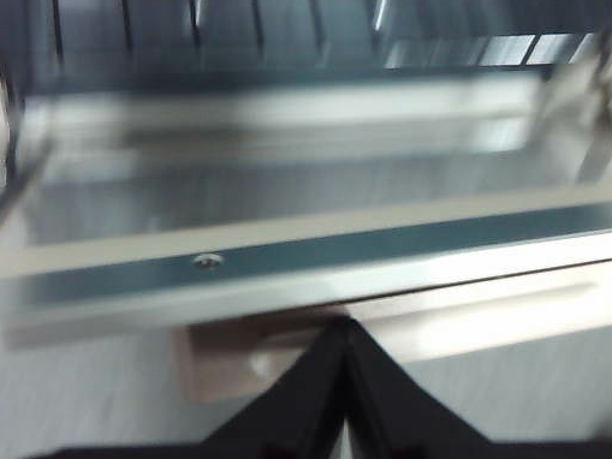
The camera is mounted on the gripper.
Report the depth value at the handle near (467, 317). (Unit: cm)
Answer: 16.8
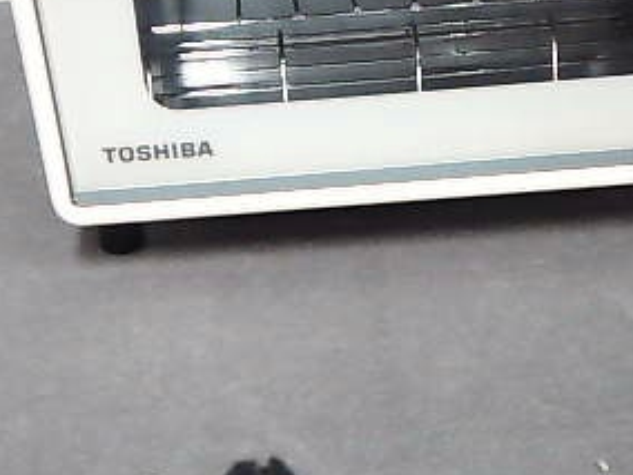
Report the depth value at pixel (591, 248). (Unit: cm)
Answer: 41.1
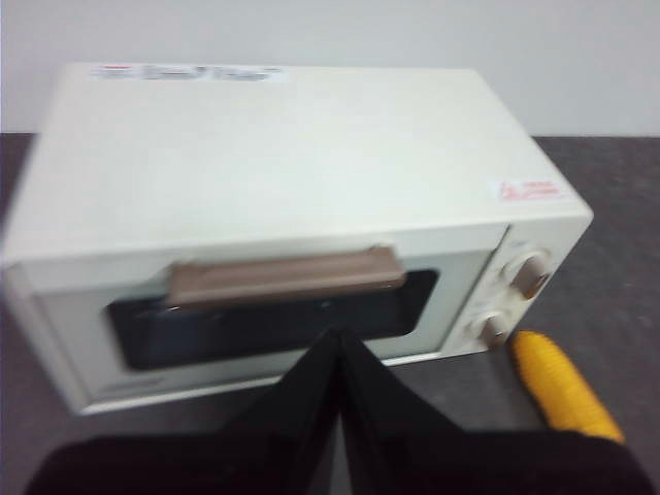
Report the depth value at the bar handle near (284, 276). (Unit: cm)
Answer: 26.4
